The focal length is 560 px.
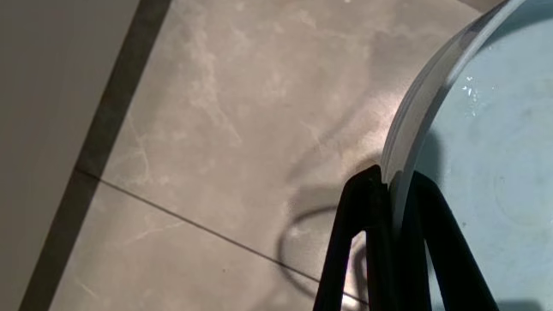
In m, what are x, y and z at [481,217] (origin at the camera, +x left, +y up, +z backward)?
(-0.070, -0.021, -0.184)

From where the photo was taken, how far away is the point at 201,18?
2.258 feet

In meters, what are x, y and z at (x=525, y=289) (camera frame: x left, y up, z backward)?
(-0.090, -0.048, -0.190)

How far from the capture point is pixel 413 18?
0.643m

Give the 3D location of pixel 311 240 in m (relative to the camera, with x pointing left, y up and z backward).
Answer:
(-0.042, -0.102, -0.658)

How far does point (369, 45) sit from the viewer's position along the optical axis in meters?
0.652

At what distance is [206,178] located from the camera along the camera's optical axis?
682mm

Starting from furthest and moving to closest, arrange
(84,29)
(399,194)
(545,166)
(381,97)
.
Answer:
(381,97)
(84,29)
(545,166)
(399,194)

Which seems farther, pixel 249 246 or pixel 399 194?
pixel 249 246

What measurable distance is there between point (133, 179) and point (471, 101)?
0.574 m

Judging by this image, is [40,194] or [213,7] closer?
[40,194]

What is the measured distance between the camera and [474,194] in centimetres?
18.2

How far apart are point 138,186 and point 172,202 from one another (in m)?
0.046

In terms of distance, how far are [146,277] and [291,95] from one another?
0.922ft

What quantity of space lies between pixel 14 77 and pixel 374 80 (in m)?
0.366

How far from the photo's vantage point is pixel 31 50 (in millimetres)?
469

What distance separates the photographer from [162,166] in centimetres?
69.1

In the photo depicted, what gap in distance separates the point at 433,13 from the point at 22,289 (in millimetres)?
532

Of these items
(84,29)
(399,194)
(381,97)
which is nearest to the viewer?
(399,194)

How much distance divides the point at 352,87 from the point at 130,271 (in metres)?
0.347

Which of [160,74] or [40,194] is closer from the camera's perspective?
[40,194]

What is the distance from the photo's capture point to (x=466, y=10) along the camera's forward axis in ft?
2.069

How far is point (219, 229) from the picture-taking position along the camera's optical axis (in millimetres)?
676
